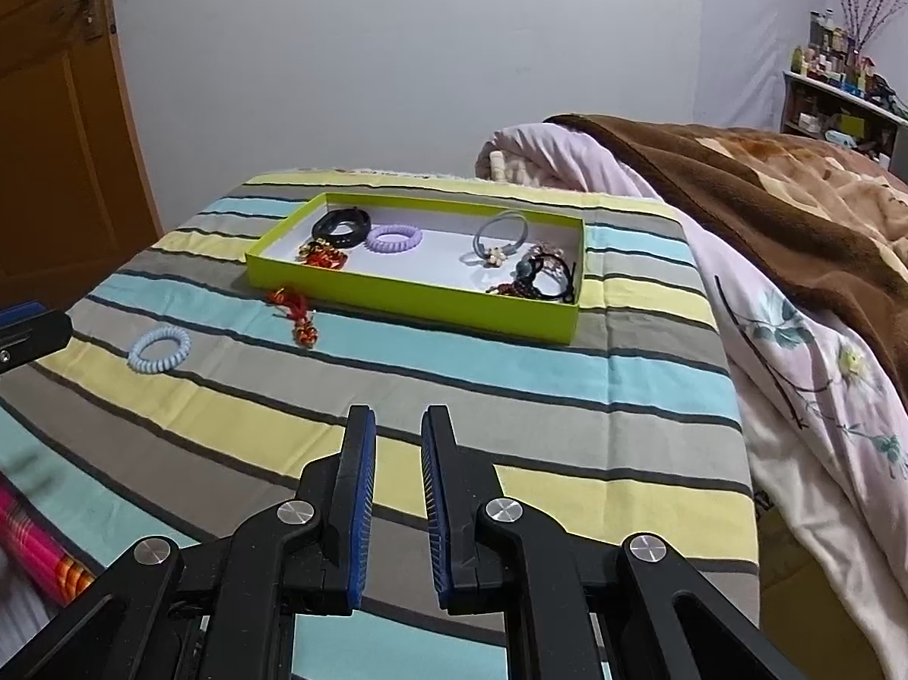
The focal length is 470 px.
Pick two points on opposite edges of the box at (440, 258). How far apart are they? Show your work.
True size ~ 29.1 cm
Endpoints: (266, 234), (581, 279)
Size in pixels = sqrt((581 - 266)**2 + (279 - 234)**2) = 318 px
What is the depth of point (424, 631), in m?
0.168
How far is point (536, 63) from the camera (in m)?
1.357
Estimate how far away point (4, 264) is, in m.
1.122
